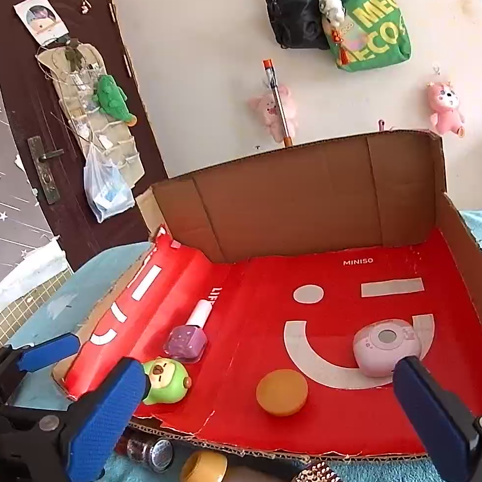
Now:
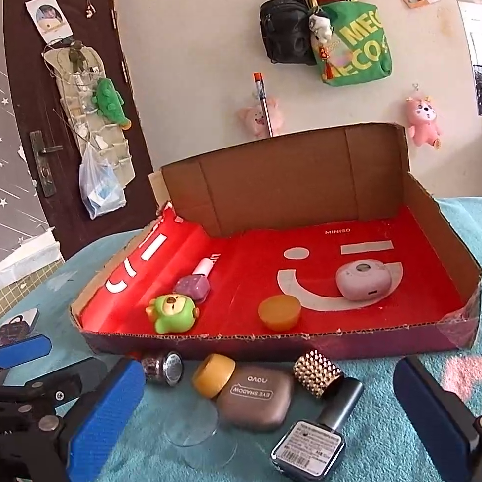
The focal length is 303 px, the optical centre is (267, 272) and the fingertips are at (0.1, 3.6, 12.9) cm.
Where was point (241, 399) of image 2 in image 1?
out of view
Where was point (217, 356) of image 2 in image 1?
[206, 455]
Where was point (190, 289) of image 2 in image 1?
[183, 348]
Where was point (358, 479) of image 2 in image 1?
out of view
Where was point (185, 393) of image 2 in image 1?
out of view
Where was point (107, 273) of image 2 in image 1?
[92, 325]
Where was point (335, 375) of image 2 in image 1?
out of view
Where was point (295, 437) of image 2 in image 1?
out of view
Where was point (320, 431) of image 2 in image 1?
out of view
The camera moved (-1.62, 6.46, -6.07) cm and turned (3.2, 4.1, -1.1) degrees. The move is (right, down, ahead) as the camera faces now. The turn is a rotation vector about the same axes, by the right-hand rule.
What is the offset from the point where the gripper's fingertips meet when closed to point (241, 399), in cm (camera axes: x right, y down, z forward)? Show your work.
Match in image 1: out of view, so can't triangulate
Estimated depth ≈ 18.8 cm
Right of the camera ≈ -1.7 cm
Down from the camera ≈ 8.4 cm
Offset = (right, down, depth) − fingertips = (-1.7, 8.4, 18.8) − (0.1, 3.6, 12.9) = (-1.8, 4.8, 5.9) cm
Would closing now pinch that exact spot? no
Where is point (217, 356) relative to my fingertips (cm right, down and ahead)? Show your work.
Match in image 1: (206, 455)
Lens distortion: too large to triangulate
Estimated depth ≈ 21.4 cm
Right of the camera ≈ -3.7 cm
Down from the camera ≈ 6.1 cm
Offset = (right, down, depth) − fingertips = (-3.7, 6.1, 21.4) − (0.1, 3.6, 12.9) = (-3.8, 2.5, 8.5) cm
Would closing now pinch that exact spot? no
